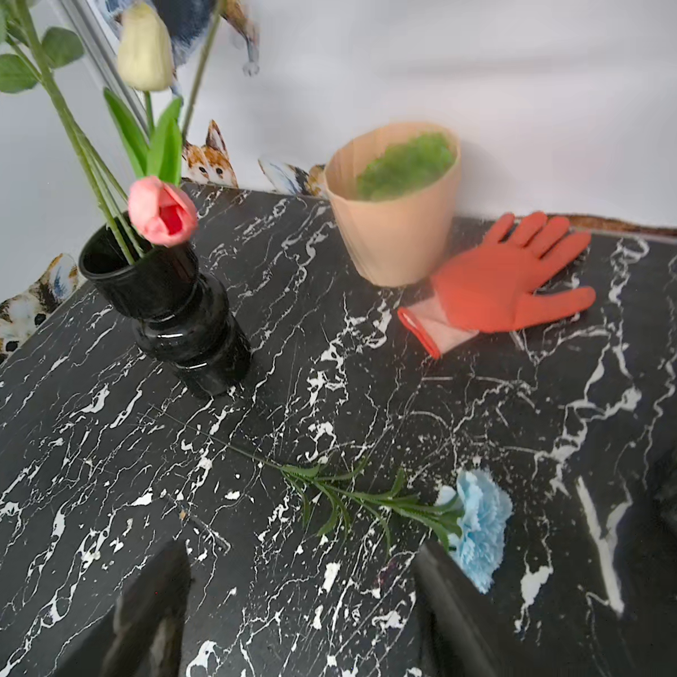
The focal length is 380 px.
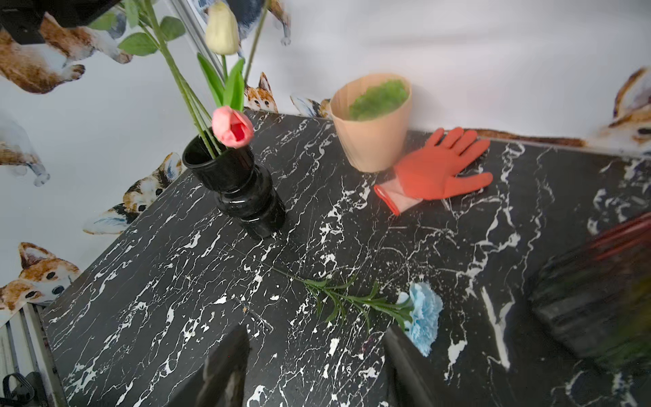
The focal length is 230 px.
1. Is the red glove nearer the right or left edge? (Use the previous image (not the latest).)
Right
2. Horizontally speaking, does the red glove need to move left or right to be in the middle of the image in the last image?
Left
